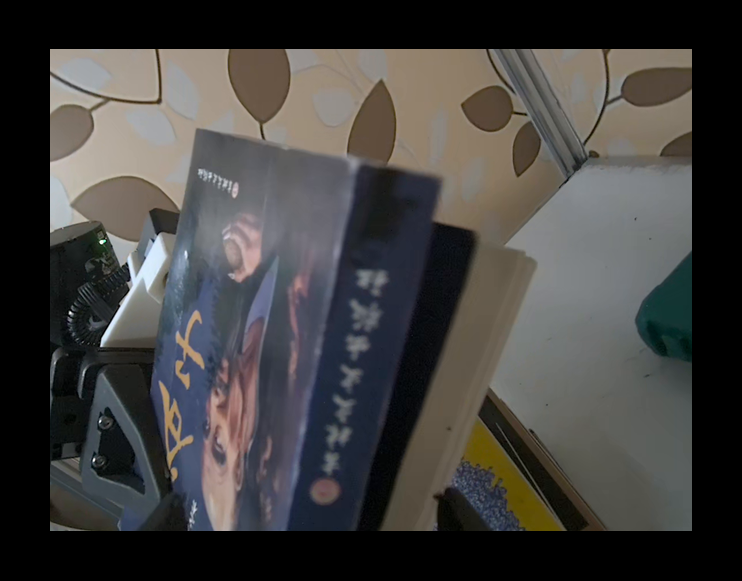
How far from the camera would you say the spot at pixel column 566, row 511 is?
0.300 m

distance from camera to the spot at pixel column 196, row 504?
0.105 m

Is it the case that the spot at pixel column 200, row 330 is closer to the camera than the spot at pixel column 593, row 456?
yes

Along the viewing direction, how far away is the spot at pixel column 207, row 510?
0.099 m

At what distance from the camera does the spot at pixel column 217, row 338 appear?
0.105 m

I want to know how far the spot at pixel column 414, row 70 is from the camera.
0.657 m

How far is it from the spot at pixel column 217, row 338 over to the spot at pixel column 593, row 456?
0.410 m

